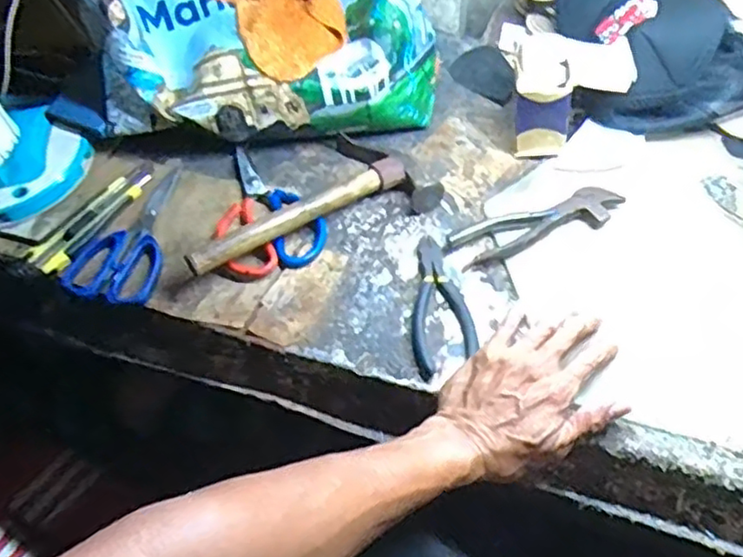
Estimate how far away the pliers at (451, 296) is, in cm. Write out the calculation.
Opposite edges: (428, 236), (465, 358)
Physical size across the line of sight ≈ 11.8 cm
Size in pixels = √((465 − 428)² + (358 − 236)²) = 127 px
Focal length ≈ 660 px
Depth = focal length × physical size / size in pixels = 660 × 11.8 / 127 = 61.3 cm
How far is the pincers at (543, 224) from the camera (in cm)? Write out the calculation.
Opposite edges: (445, 252), (619, 195)
Physical size across the line of sight ≈ 18.6 cm
Size in pixels = √((619 − 445)² + (252 − 195)²) = 183 px
Depth = focal length × physical size / size in pixels = 660 × 18.6 / 183 = 67.1 cm
